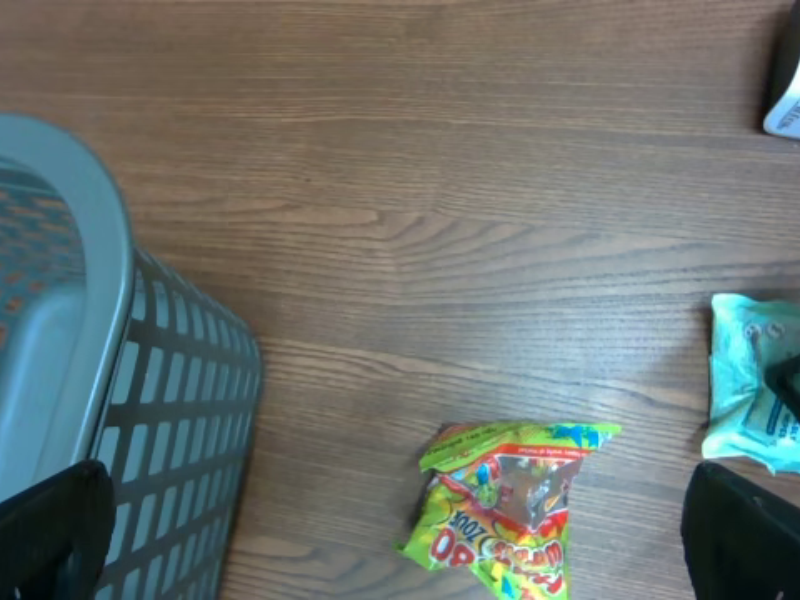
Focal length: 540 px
Depth-wise, along the approach, the crinkled mint-green plastic wipes packet lies in front of the fingers by 286 millimetres.
The crinkled mint-green plastic wipes packet lies to the gripper's right.
